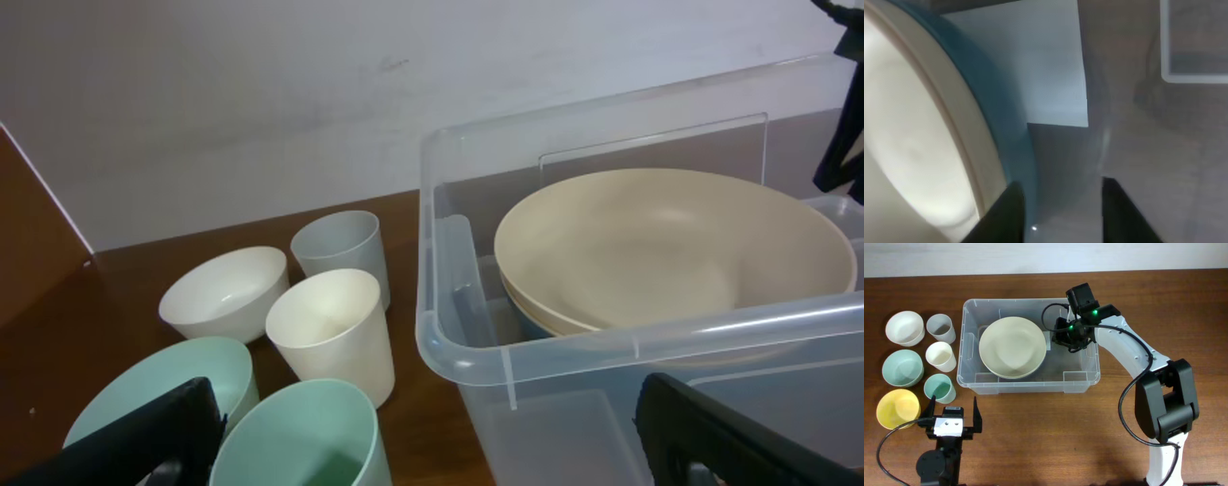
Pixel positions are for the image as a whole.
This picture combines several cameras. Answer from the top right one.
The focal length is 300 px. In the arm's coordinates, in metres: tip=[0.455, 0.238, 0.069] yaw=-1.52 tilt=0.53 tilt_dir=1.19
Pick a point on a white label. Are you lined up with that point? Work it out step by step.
White label: at (1039, 61)
Going straight down, the gripper lands at: (1120, 127)
Error right in the picture ≈ -0.048 m
Error up in the picture ≈ 0.033 m
Picture right, in the arm's axes = (cos(yaw), sin(yaw)) = (cos(-1.52), sin(-1.52)) = (0.051, -0.999)
Picture up, in the arm's axes = (-sin(yaw), cos(yaw)) = (0.999, 0.051)
Move = error right · picture right + error up · picture up = -0.048 · (0.051, -0.999) + 0.033 · (0.999, 0.051) = (0.031, 0.050) m
Target = tip + move = (0.455, 0.238) + (0.031, 0.050) = (0.486, 0.288) m
Length of the move = √(0.031² + 0.050²) = 0.059 m
Lined up (within 0.02 m)? 0.059 ≥ 0.02, so no
